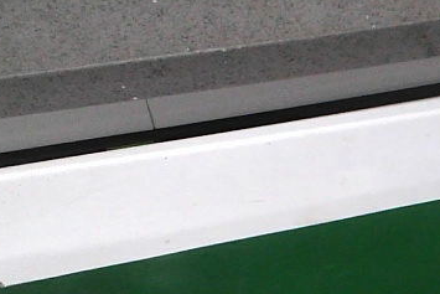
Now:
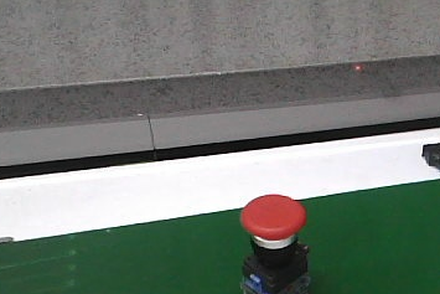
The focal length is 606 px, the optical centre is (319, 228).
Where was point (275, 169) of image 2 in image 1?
[291, 151]
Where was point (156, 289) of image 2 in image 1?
out of view
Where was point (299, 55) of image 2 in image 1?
[316, 19]
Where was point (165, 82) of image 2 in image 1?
[161, 63]
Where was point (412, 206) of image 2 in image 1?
out of view
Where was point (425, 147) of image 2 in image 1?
out of view
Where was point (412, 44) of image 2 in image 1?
out of view
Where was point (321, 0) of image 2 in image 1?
out of view
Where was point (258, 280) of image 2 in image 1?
out of view
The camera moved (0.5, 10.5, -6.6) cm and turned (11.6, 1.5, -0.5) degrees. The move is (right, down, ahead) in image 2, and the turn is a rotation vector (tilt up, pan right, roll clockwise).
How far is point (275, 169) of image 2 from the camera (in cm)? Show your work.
In image 1: (291, 151)
Lens distortion: small
With the camera's turn undone = (291, 151) rotated by (-11.6, -1.5, 0.5) degrees = (275, 274)
Parallax in y = 274 - 169 = 105 px
Pixels from centre = 274 - 228 = 46 px
Depth = (focal length * move down - pixels from centre * move ahead) / parallax = (606 * 10.5 - 46 * (-6.6)) / 105 = (6363 - (-303.6)) / 105 = 6666.6 / 105 = 63.5 cm
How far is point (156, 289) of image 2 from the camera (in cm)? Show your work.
In image 1: out of view, so can't triangulate
Depth by eye ~ 41.0 cm
